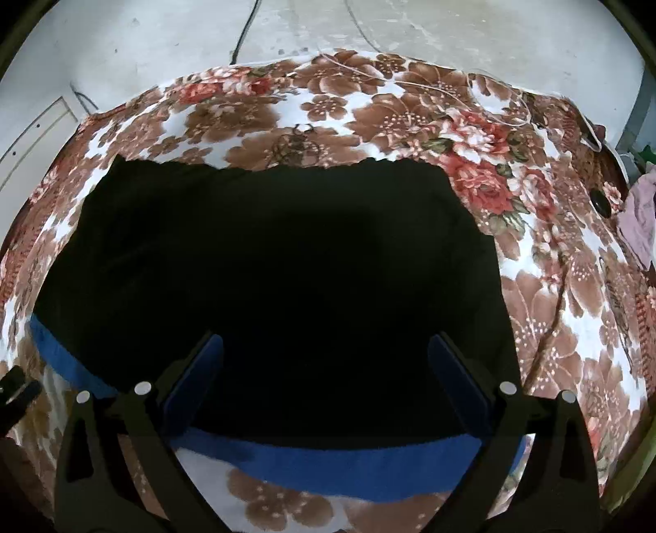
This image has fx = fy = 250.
Estimate the distance from the camera to the spot at (x=441, y=168). [centimetres]
26.3
please estimate depth for the spot at (x=225, y=103)
[centimetres]
41.7
Locate the floral blanket and estimate the distance from the camera (centimetres).
(x=369, y=111), 39.8 centimetres
